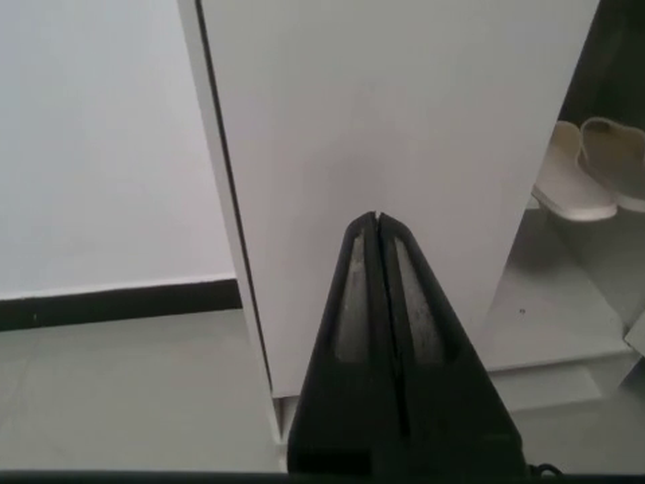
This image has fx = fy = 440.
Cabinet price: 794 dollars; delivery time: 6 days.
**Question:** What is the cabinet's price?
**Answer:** 794 dollars

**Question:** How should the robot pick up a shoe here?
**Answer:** Grip it gently by one edge.

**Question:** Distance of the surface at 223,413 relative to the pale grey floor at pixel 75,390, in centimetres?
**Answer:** About 24.3 cm.

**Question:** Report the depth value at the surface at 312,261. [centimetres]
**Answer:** About 37.8 cm.

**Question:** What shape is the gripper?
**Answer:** It is tapered, narrowing towards its tip.

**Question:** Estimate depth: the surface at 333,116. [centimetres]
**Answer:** About 29.4 cm.

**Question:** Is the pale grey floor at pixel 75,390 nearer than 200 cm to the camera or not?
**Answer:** Yep.

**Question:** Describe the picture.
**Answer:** A dark gripper points at a white cabinet panel, with pale footwear on an open shelf to the right and a light grey floor below.

